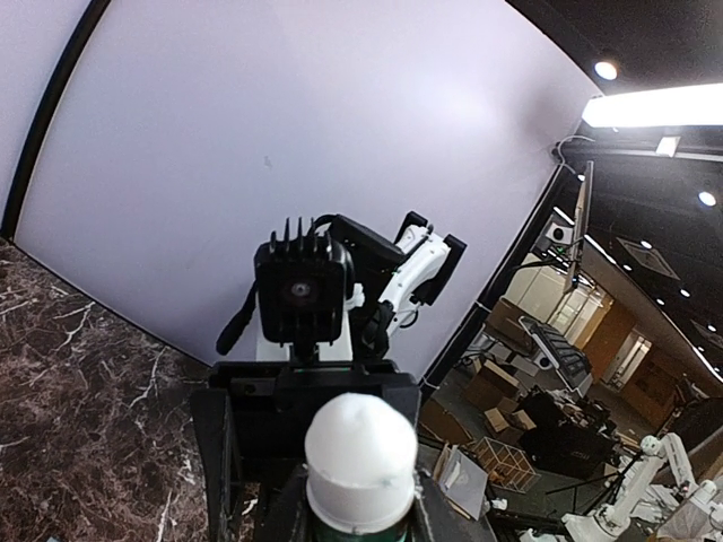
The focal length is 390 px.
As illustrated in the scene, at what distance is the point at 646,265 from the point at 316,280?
6072 millimetres

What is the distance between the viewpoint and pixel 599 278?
4.675m

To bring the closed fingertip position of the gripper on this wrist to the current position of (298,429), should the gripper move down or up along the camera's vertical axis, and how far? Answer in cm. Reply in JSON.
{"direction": "down", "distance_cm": 3.0}

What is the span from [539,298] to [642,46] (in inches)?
135.05

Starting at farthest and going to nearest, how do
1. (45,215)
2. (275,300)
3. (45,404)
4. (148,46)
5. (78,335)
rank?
(45,215) → (148,46) → (78,335) → (45,404) → (275,300)

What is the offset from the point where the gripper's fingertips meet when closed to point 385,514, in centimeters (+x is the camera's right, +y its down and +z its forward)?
(0.4, -0.7, -2.7)

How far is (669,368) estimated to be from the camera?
424.9 centimetres

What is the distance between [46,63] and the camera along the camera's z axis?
1.727 feet

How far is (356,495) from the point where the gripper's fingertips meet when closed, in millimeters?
34

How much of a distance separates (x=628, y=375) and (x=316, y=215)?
5646 millimetres

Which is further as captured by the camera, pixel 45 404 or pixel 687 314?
pixel 687 314

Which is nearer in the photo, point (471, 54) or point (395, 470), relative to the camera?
point (395, 470)

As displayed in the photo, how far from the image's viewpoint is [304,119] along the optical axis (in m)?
0.664

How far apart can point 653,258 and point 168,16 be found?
5.654 m

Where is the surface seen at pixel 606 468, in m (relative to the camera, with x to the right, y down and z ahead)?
(2.580, 1.980, 3.003)

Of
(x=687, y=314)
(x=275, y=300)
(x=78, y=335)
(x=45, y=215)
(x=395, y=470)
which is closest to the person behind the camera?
(x=395, y=470)

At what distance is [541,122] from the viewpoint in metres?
0.692

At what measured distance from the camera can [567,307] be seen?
15.061 feet

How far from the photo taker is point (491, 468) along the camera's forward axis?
2413 millimetres

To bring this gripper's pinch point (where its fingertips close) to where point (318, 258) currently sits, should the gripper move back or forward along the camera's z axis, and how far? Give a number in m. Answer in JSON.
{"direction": "forward", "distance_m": 0.059}

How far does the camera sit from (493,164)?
709mm

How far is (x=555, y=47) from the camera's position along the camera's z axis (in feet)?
2.123

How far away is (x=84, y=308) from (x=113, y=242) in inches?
6.17

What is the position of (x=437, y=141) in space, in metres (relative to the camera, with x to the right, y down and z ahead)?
(0.162, -0.247, 0.691)

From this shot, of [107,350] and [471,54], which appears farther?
[471,54]

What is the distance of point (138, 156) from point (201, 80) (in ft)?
0.624

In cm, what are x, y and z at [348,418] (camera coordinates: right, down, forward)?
(-0.1, 2.6, 6.7)
